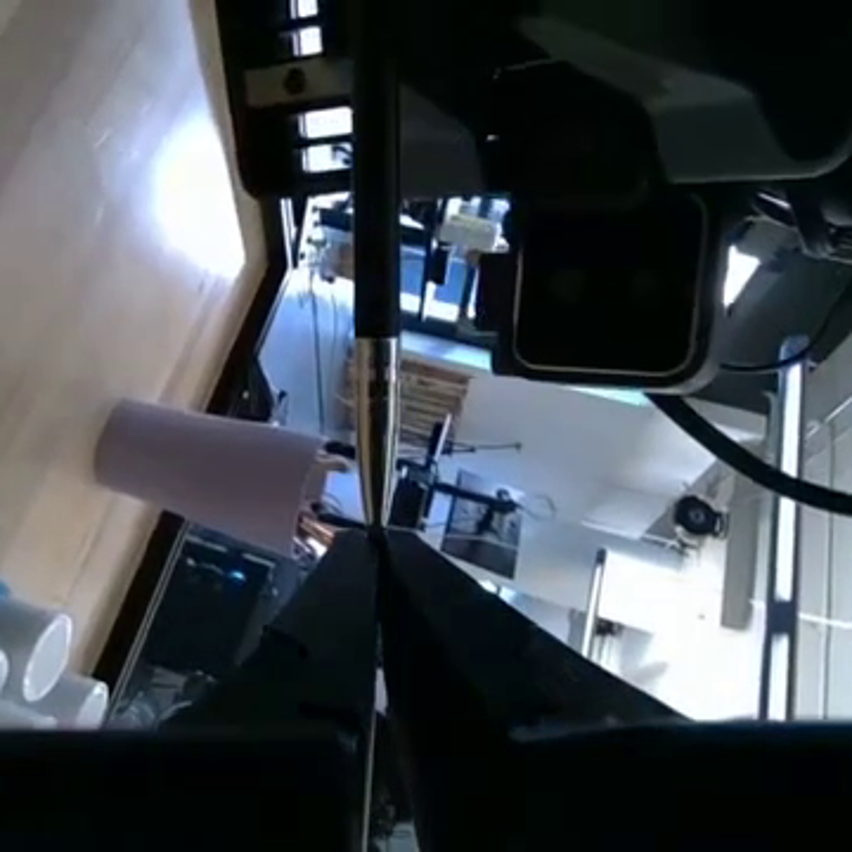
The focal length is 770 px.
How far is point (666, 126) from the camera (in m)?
0.132
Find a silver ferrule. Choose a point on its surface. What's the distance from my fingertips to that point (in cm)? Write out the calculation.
Where the fingertips would meet: at (388, 555), depth ≈ 10.9 cm
Silver ferrule: at (375, 377), depth ≈ 9.9 cm
Forward = object depth - fingertip depth = 9.9 - 10.9 = -1.0 cm
Right of the fingertips ≈ -0.3 cm
Down from the fingertips ≈ -2.5 cm
Distance = sqrt(forward^2 + right^2 + down^2) = sqrt((-1.0)^2 + (-0.3)^2 + (-2.5)^2) = 2.7 cm
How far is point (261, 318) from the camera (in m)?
0.673
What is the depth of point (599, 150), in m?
0.166
